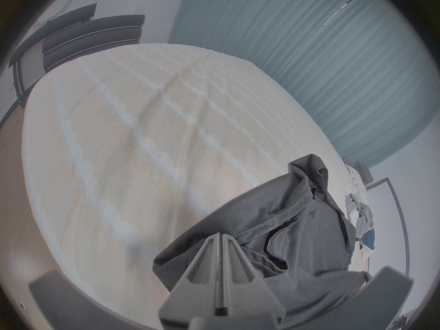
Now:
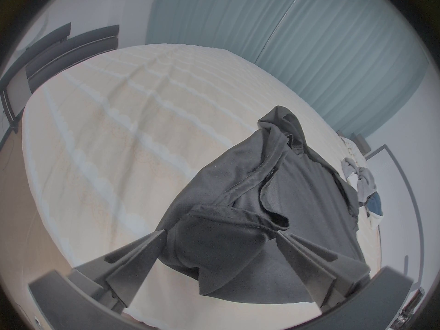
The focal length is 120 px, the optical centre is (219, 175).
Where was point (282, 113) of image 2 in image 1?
[317, 165]
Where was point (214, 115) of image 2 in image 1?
[256, 161]
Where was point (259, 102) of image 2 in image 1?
[289, 137]
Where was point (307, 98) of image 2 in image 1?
[320, 122]
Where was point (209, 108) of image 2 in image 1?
[251, 150]
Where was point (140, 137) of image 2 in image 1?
[189, 192]
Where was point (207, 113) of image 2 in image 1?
[250, 159]
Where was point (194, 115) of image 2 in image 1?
[240, 161]
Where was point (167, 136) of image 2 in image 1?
[218, 192]
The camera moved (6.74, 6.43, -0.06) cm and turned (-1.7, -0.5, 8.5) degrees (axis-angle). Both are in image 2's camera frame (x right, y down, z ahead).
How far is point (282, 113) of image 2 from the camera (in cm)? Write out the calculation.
Match in image 1: (317, 165)
Lens distortion: too large to triangulate
Depth ≈ 19.1 cm
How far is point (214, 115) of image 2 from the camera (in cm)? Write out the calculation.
Match in image 1: (256, 161)
Lens distortion: small
With the camera's turn undone = (256, 161) rotated by (1.7, 0.5, -8.5) degrees = (255, 152)
Parallax in x = 255 - 214 = 41 px
Pixels from centre = 255 - 219 = 36 px
Depth = (focal length · move right - pixels from centre · move ahead) / parallax = (120 · 6.74 - 36 · (-0.06)) / 41 = (808.8 - (-2.16)) / 41 = 810.96 / 41 = 19.8 cm
